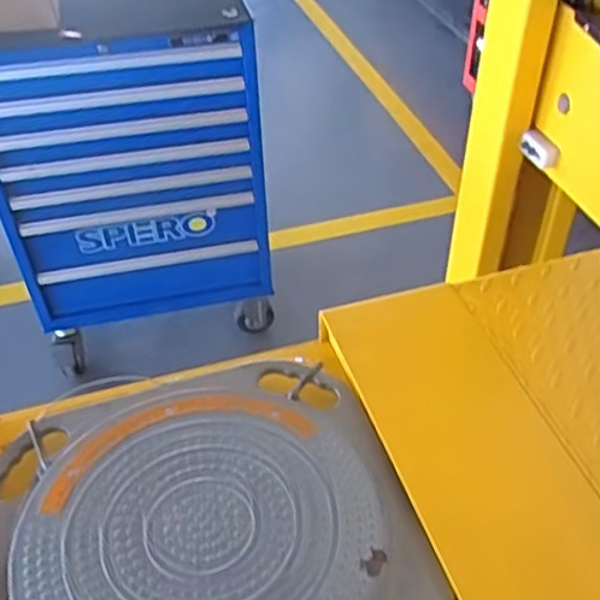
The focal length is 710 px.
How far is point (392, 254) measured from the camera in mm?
2038

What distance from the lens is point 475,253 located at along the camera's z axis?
5.236ft

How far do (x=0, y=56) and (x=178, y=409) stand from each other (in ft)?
4.121

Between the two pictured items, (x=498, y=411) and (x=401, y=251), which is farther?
(x=401, y=251)

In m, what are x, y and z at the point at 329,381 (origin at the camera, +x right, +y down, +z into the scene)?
(0.034, 0.092, 0.803)

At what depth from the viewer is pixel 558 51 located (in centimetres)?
131.5

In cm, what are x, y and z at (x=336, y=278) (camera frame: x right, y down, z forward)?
(11.1, -6.1, 215.0)

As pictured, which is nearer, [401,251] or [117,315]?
[401,251]

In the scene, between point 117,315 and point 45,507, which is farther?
point 117,315

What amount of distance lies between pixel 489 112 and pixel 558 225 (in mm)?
306

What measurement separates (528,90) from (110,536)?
3.659 ft

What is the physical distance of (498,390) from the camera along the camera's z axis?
0.765 metres

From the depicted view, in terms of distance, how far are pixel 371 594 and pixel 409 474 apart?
17.7cm

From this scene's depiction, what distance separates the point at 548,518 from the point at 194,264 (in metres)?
1.627

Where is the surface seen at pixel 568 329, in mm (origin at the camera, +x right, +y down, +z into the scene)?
(317, 35, 831)

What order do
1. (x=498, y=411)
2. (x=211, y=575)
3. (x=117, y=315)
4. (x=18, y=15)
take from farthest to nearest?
1. (x=117, y=315)
2. (x=18, y=15)
3. (x=498, y=411)
4. (x=211, y=575)

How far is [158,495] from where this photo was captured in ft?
2.202

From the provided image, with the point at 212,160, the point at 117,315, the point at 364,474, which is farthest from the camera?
the point at 117,315

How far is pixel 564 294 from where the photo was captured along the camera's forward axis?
87.6 cm

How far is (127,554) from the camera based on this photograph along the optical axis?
62.7cm

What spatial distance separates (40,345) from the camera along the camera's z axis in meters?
2.228

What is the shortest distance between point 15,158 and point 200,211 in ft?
1.556

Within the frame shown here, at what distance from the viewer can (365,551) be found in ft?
2.037
